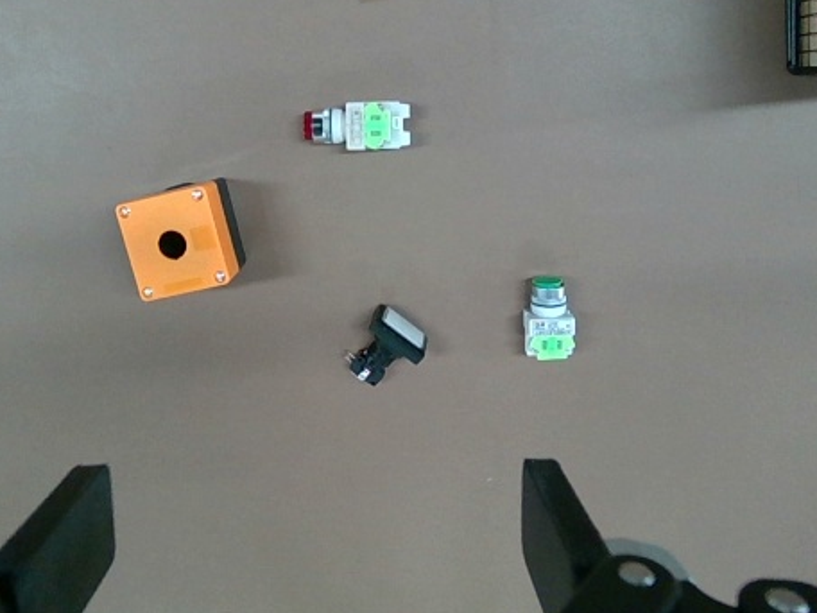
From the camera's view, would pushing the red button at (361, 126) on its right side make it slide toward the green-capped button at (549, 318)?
no

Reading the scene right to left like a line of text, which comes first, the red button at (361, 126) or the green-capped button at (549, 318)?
the green-capped button

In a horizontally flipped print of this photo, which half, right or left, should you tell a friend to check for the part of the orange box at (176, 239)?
right

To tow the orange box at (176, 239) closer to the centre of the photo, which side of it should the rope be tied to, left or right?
right

